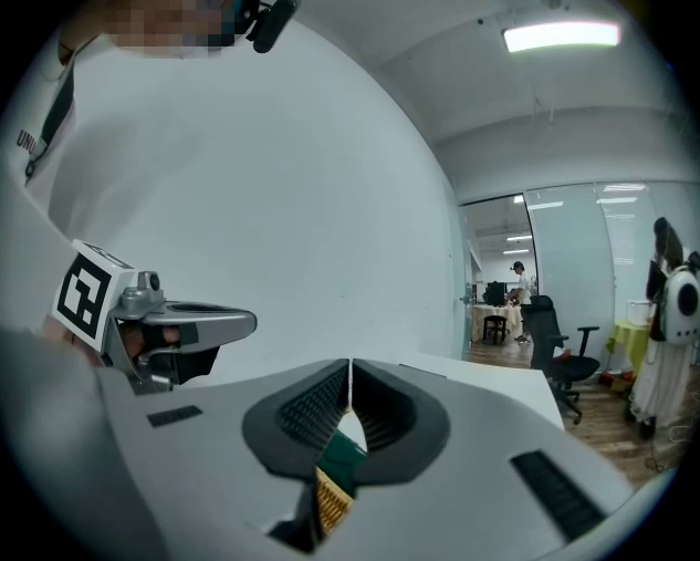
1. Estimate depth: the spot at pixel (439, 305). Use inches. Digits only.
40.4
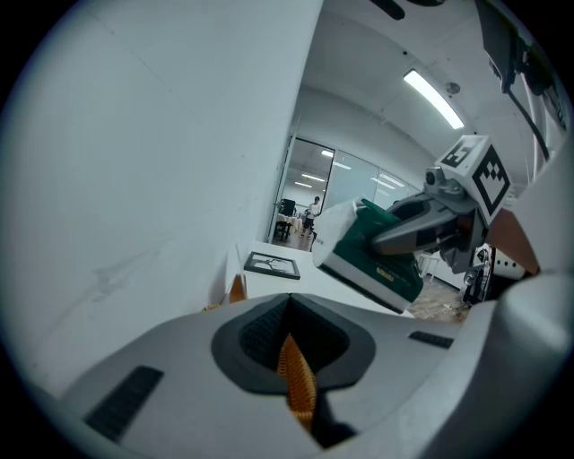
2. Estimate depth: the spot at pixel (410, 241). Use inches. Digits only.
4.3
